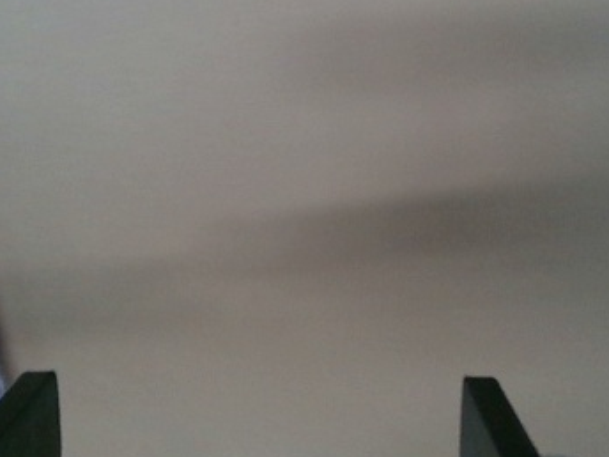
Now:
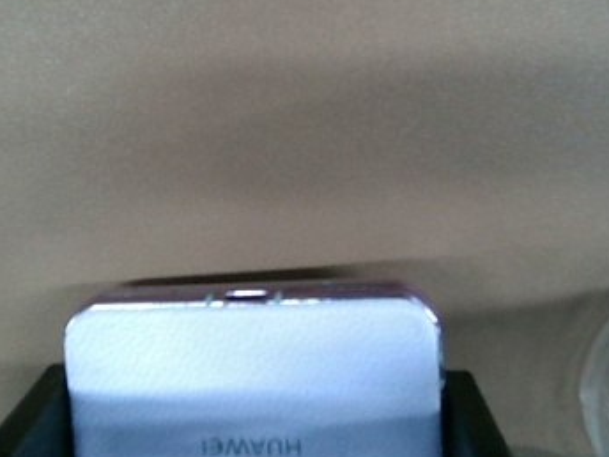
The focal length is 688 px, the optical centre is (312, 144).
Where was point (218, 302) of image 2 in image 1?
out of view
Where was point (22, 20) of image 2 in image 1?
out of view
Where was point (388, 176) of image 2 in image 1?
out of view
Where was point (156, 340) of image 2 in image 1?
out of view
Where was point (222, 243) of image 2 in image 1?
out of view
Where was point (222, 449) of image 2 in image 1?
out of view
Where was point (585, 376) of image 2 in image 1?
out of view
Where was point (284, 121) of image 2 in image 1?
out of view
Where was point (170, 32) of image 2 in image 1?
out of view
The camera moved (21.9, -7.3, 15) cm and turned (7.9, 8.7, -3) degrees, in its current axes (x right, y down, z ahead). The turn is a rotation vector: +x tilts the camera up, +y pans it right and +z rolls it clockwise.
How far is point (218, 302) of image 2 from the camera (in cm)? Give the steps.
Match in image 1: out of view, so can't triangulate
Estimated depth ≈ 13.6 cm
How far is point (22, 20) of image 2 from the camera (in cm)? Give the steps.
Match in image 1: out of view, so can't triangulate
Estimated depth ≈ 14.6 cm
